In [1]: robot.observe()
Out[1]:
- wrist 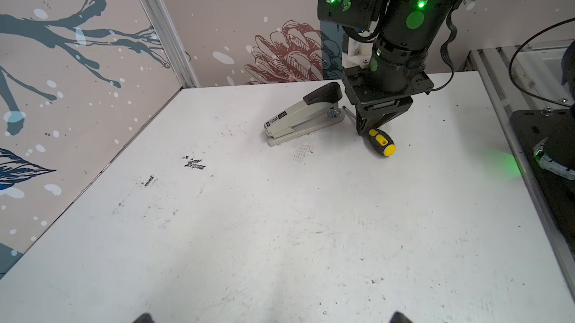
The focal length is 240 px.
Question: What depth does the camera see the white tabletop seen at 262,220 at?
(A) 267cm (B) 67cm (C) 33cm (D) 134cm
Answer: C

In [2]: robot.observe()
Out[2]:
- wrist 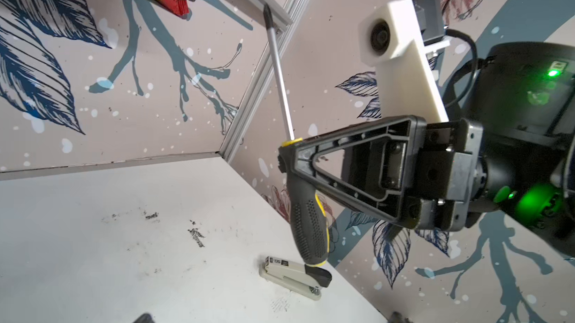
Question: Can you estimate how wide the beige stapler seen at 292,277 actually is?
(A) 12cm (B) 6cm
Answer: B

